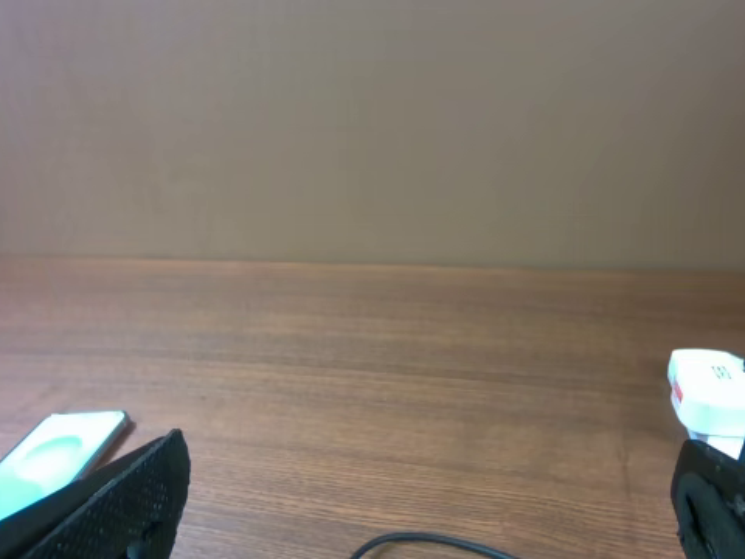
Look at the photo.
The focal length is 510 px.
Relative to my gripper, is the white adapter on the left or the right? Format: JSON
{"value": "right"}

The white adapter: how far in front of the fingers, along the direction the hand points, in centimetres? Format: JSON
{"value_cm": 18.6}

